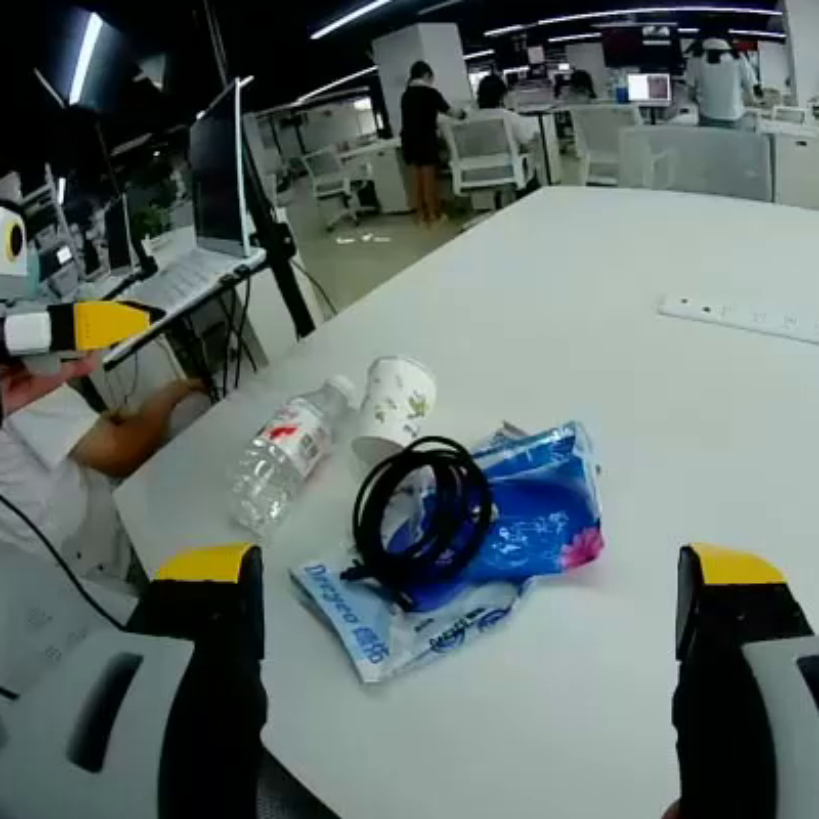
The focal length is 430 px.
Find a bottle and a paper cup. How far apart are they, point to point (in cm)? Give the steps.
Bottle: pixel (295, 441), depth ≈ 35.2 cm
Paper cup: pixel (400, 381), depth ≈ 36.6 cm
Gap in the image plane ≈ 10.5 cm
Depth gap = 36.6 - 35.2 = 1.4 cm
Distance = √(gap in the image plane² + depth gap²) = √(10.5² + 1.4²) = 10.6 cm
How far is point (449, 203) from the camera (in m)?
3.747
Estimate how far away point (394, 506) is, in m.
0.316
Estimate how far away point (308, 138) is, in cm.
479.6
